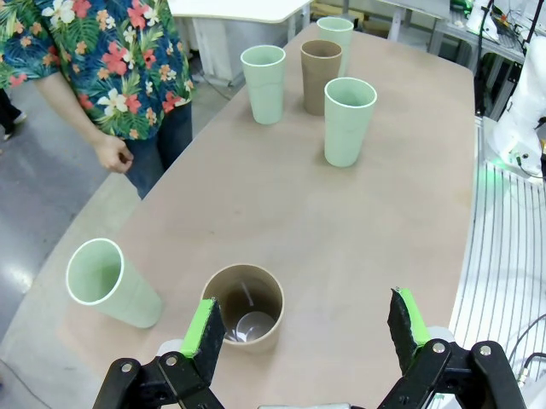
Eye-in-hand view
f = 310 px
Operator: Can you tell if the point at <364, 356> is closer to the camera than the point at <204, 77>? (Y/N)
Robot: Y
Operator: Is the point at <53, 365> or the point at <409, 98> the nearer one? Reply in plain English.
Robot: Looks like the point at <409, 98>.
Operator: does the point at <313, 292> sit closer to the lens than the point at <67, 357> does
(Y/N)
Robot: Y
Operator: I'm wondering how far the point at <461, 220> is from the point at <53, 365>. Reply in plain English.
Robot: Around 1.804 m, point to point.
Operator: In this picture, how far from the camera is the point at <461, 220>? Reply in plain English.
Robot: Looks like 0.523 m.
